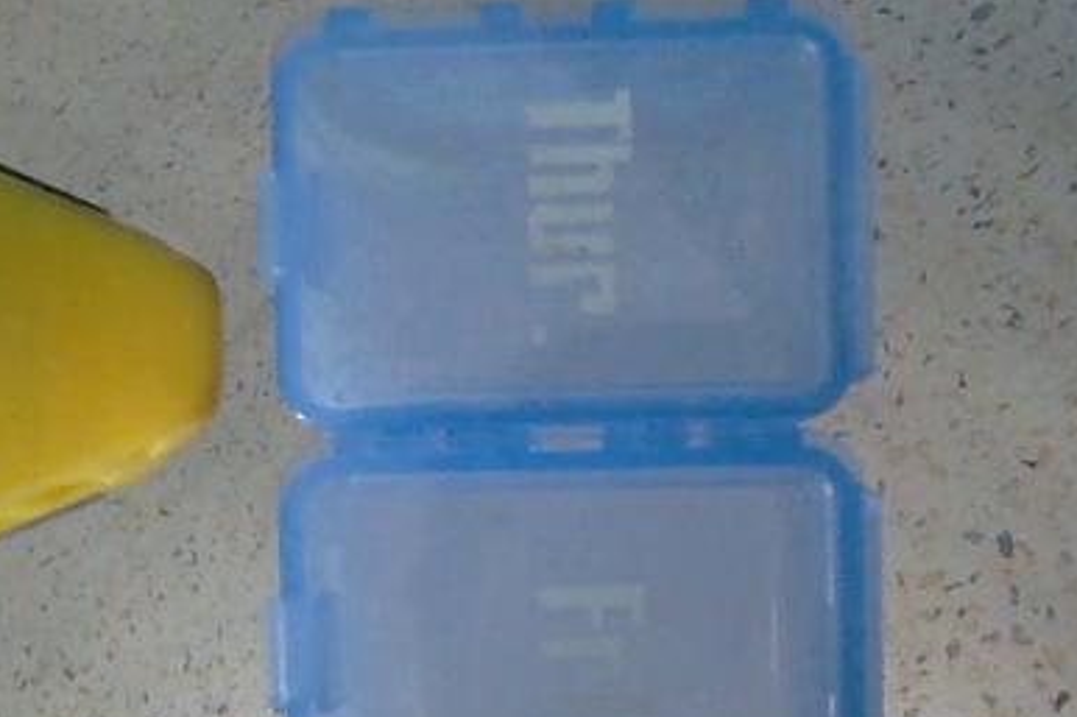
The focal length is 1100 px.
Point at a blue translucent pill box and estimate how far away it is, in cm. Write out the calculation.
Position in the image: (565, 232)
Edges: (280, 588), (877, 573)
Apparent size = √((877 − 280)² + (588 − 573)²) = 597 px
Actual size ≈ 3.9 cm
Depth = focal length × actual size ÷ apparent size = 1100 × 3.9 ÷ 597 = 7.2 cm
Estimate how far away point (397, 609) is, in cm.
7.1
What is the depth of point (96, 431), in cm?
11.2
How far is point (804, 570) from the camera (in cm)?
7.0
